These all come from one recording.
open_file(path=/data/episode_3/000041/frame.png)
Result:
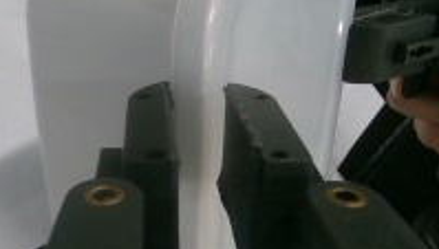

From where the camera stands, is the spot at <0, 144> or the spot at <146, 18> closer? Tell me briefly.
Going with the spot at <146, 18>.
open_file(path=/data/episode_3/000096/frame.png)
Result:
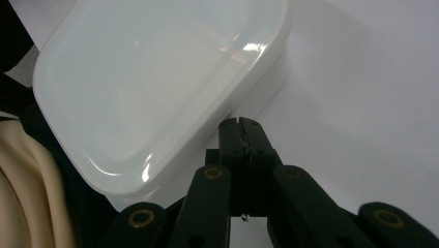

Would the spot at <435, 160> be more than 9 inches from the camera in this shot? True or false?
False.
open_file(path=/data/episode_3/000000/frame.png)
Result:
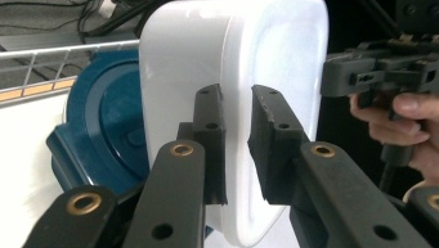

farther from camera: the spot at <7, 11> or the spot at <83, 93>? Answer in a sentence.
My answer is the spot at <7, 11>.
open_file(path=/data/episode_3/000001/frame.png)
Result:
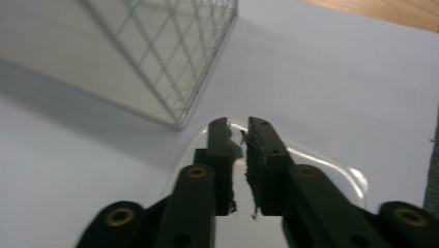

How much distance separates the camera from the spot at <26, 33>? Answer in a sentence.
It's 11.0 inches away.
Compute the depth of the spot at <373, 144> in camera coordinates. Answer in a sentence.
I'd say 8.5 inches.
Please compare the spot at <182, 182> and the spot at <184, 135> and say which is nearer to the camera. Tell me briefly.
Looks like the spot at <182, 182>.
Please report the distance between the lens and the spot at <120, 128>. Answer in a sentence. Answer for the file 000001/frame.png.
The spot at <120, 128> sits about 9.6 inches away.
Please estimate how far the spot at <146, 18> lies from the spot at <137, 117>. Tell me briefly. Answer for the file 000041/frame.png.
Roughly 1.5 inches in a straight line.
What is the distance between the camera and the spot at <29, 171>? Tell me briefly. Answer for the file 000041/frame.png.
Approximately 8.0 inches.
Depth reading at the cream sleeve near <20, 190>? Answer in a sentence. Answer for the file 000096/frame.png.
It's 10.1 inches away.
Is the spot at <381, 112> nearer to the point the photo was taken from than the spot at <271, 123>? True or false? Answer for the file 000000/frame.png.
False.
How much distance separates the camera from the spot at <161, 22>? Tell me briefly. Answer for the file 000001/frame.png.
Somewhere near 10.5 inches.
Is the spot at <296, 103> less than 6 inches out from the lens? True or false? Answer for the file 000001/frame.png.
False.
